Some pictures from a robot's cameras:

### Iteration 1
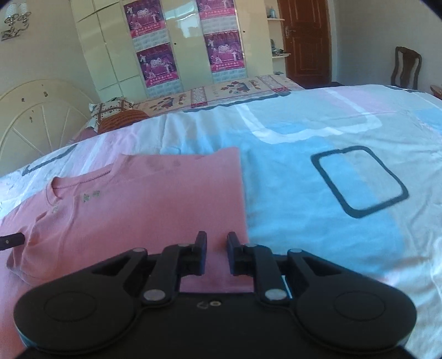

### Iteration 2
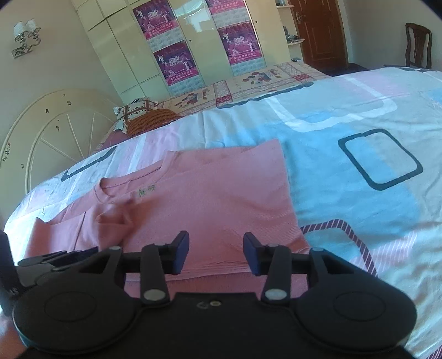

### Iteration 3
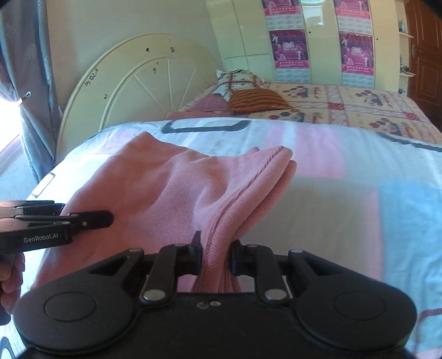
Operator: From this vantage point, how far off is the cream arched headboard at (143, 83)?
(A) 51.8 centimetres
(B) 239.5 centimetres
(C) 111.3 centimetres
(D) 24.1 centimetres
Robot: (C)
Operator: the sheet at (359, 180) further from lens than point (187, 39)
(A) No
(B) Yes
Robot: (A)
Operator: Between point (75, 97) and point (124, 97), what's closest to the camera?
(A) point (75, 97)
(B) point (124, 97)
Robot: (A)
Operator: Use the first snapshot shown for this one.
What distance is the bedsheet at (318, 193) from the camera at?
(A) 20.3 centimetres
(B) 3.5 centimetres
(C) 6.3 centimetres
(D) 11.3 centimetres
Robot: (A)
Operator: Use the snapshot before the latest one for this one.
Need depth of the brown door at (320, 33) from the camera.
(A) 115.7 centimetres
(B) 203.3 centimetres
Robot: (B)
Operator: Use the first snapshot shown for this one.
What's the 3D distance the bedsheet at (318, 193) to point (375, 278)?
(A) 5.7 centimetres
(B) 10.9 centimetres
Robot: (B)
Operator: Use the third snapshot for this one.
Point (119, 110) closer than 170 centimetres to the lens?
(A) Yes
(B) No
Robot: (A)
